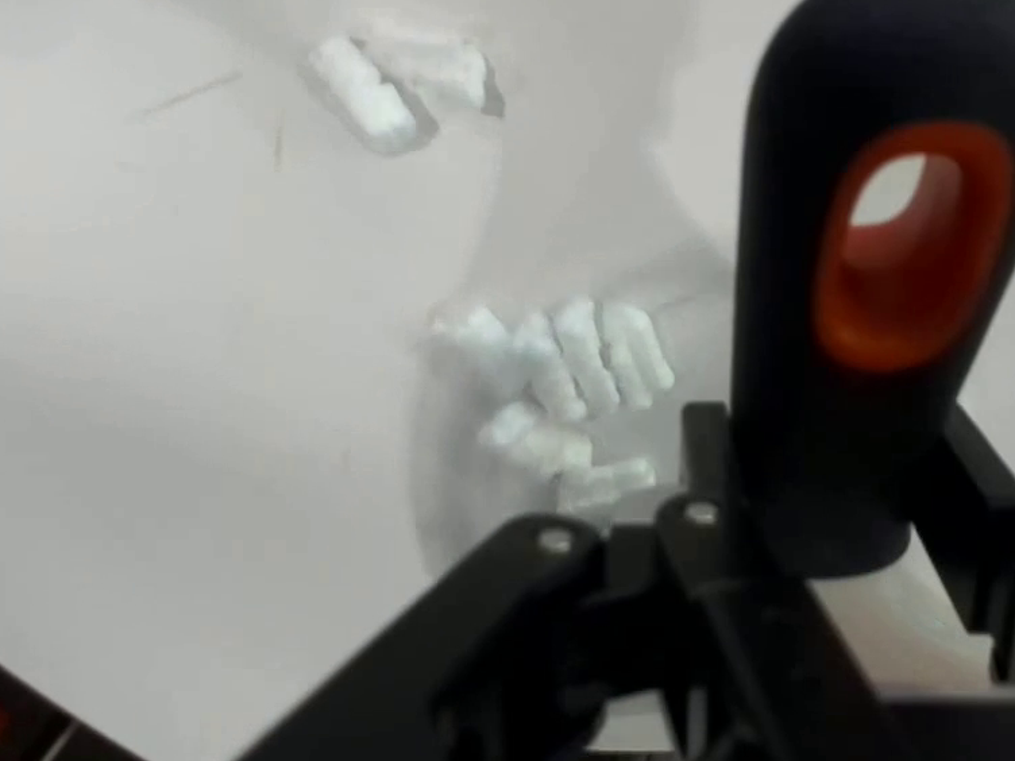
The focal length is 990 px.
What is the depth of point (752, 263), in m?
0.126
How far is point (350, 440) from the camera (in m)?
0.291
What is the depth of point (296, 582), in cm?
31.1
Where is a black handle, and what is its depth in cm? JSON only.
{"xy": [922, 57], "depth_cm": 10.0}
